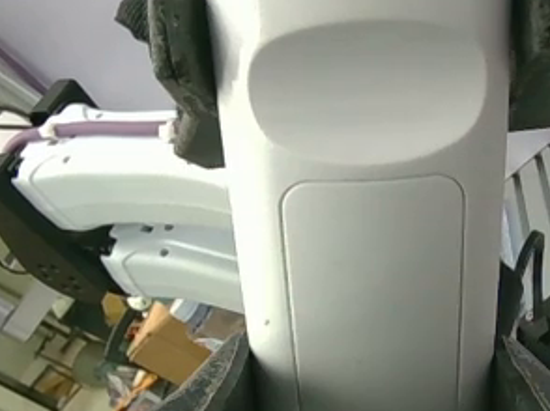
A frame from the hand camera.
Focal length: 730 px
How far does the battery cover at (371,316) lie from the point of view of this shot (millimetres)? The battery cover at (371,316) sits about 115mm away.
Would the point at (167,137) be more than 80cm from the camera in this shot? no
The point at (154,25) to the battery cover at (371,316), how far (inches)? 2.1in
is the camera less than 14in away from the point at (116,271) no
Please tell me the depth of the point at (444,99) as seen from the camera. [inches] Maybe 4.0in.
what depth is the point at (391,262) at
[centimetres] I'd estimate 11.1cm.
